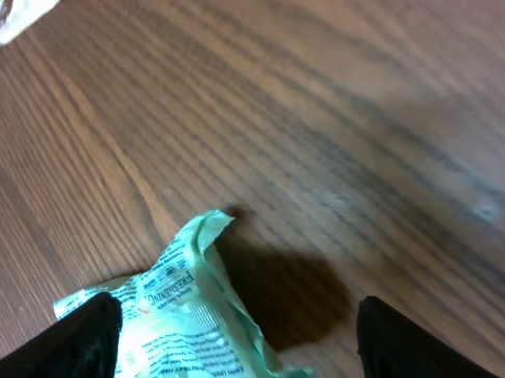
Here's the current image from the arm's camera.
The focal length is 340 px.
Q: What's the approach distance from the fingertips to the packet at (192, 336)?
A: 0.014 metres.
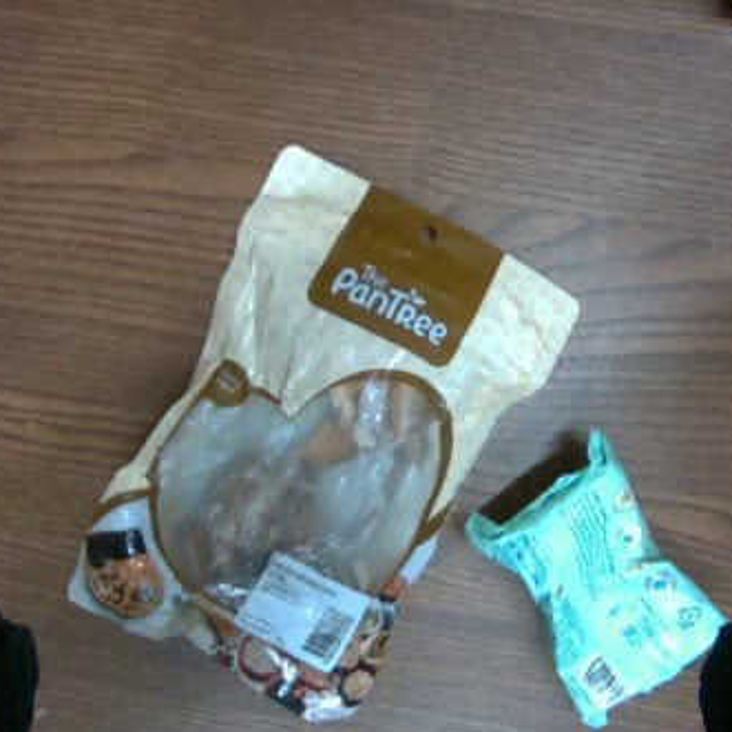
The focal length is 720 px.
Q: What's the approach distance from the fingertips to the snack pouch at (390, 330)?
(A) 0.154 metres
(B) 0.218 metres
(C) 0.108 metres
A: (B) 0.218 metres
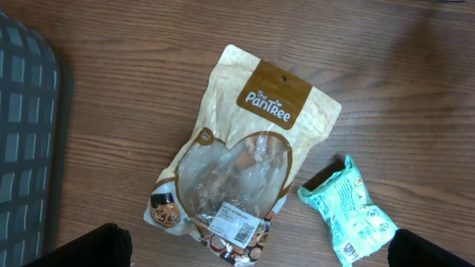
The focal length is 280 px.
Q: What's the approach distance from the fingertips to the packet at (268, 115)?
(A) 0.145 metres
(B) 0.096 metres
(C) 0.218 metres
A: (C) 0.218 metres
